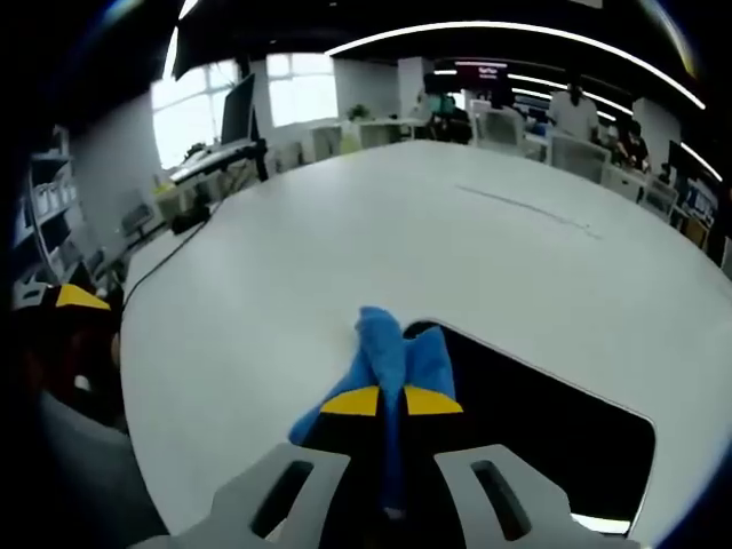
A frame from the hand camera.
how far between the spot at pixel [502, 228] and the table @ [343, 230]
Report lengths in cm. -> Looks like 20.6 cm.
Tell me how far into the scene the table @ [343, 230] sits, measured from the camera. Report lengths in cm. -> About 29.3 cm from the camera.
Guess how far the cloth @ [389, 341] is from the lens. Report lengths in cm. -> About 12.1 cm from the camera.
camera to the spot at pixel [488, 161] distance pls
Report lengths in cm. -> Roughly 61.7 cm.
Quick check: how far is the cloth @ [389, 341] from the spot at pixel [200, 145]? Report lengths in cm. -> Around 306.2 cm, point to point.
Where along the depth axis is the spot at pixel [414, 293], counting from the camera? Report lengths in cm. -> The spot at pixel [414, 293] sits about 20.0 cm away.
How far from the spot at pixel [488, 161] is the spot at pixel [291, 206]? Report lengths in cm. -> I'd say 58.8 cm.
